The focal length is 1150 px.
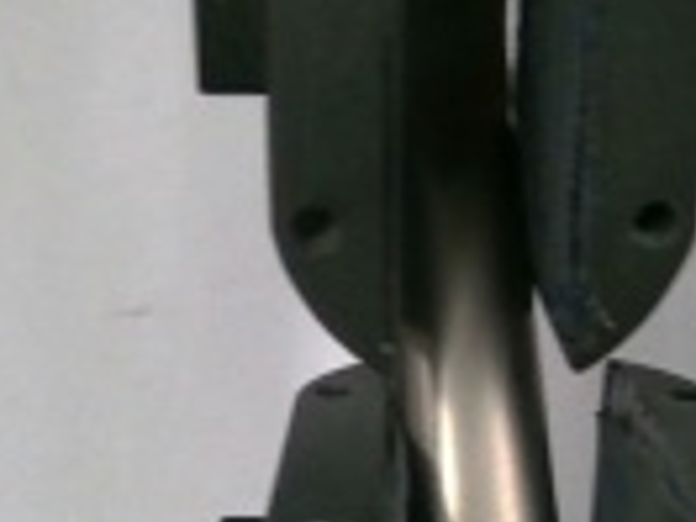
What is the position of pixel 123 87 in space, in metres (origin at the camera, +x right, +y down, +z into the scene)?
(-0.035, -0.027, 0.182)

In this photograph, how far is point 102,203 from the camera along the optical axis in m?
0.173

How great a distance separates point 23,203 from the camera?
0.174 m

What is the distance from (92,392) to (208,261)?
0.025m

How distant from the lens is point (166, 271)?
0.168 m

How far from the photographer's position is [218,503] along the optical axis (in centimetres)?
15.3

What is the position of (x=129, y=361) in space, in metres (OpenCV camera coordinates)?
(-0.031, 0.014, 0.162)

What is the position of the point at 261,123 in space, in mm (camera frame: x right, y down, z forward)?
(-13, -21, 178)

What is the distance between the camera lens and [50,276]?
16.9 cm

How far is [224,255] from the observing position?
16.9 centimetres

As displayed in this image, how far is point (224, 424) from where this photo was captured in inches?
6.21

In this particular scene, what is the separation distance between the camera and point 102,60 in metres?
0.184

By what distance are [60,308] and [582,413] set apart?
0.076m

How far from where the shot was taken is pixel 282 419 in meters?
0.158
